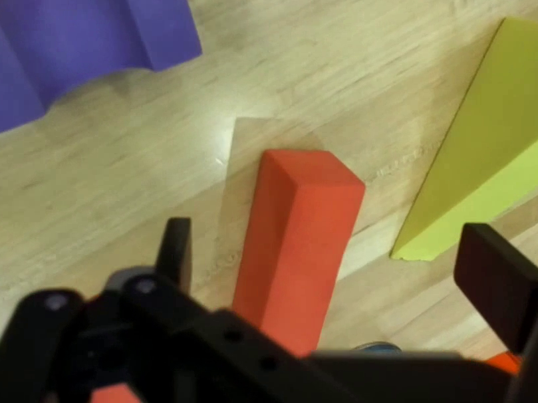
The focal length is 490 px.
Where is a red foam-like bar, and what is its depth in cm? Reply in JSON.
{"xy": [300, 245], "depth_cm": 22.0}
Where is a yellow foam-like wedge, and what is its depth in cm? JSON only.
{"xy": [519, 118], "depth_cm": 23.4}
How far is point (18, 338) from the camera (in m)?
0.09
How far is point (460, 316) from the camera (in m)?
0.36
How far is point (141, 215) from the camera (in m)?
0.23
